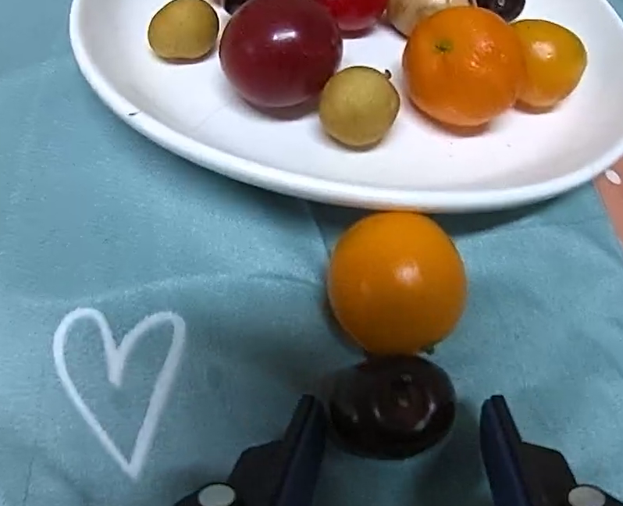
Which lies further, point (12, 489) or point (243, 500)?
point (12, 489)

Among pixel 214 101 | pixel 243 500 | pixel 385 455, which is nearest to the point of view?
pixel 243 500

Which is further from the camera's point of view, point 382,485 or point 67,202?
point 67,202

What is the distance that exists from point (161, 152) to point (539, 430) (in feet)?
0.505

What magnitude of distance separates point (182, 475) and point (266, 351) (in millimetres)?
42

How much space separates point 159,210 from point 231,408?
67 mm

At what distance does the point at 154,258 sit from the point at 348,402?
0.075 meters

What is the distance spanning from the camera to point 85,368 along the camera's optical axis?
127 millimetres

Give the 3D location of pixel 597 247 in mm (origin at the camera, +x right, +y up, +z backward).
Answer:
(104, 4, -154)

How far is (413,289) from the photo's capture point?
0.376 feet

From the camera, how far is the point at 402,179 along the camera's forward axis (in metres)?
0.155

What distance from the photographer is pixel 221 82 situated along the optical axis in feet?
0.573

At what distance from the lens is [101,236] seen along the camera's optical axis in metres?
0.146

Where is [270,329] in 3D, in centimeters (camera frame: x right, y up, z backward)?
(-1.2, -2.2, -13.6)

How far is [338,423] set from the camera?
110mm

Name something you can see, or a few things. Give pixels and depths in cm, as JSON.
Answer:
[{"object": "plate", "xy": [598, 133], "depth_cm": 15.5}, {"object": "dark plum", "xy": [391, 407], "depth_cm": 10.6}]

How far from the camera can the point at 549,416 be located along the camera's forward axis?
0.415 feet

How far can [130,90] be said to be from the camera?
0.472 ft
